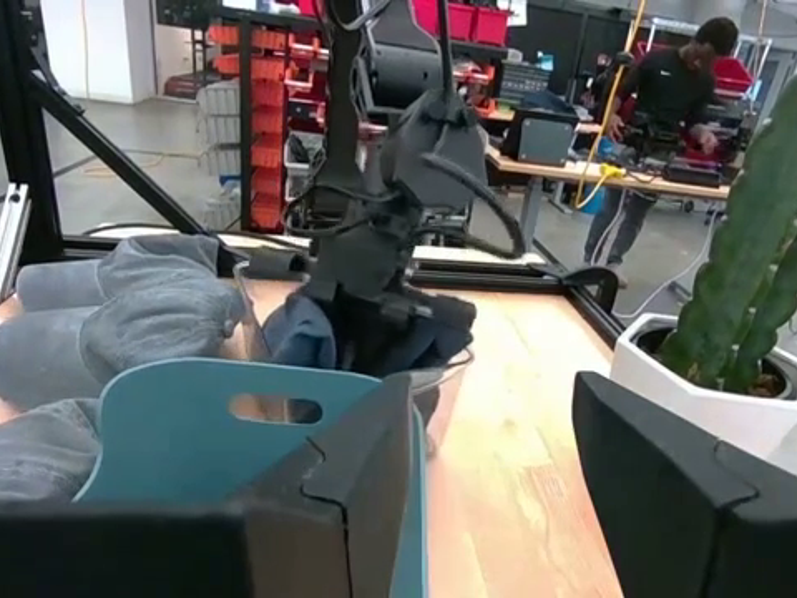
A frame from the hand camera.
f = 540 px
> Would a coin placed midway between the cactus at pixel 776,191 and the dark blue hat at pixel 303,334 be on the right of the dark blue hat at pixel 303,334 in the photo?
Yes
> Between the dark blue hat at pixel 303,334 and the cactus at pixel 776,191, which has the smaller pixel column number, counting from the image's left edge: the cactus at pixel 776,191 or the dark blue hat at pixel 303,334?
The dark blue hat
